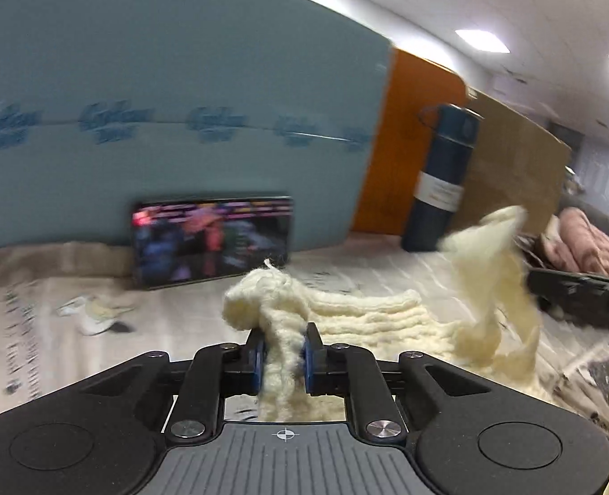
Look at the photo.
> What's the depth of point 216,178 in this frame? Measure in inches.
11.0
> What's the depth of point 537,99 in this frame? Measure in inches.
181.2
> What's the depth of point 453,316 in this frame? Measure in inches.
12.2
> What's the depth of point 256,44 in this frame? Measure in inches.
9.6
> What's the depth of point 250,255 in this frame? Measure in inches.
12.4
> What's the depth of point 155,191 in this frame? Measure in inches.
9.8
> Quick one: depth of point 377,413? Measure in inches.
2.6
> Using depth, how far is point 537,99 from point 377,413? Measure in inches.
268.3
